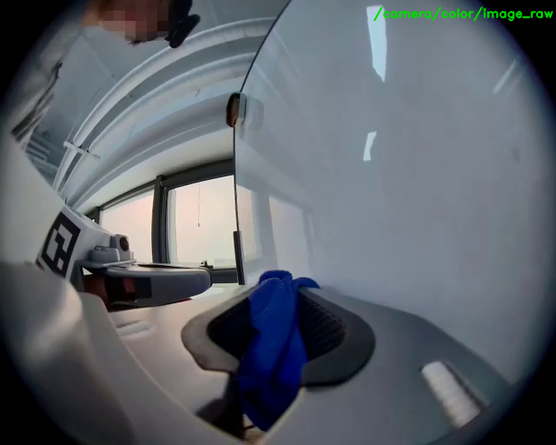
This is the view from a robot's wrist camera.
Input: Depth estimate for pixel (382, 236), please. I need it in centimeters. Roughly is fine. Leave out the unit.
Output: 8
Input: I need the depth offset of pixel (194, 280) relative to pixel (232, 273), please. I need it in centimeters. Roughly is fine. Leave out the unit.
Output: -73
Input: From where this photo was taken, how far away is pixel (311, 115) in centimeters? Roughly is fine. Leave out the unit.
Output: 12
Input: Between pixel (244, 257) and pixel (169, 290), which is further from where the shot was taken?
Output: pixel (244, 257)
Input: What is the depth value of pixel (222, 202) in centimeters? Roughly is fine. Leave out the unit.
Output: 97
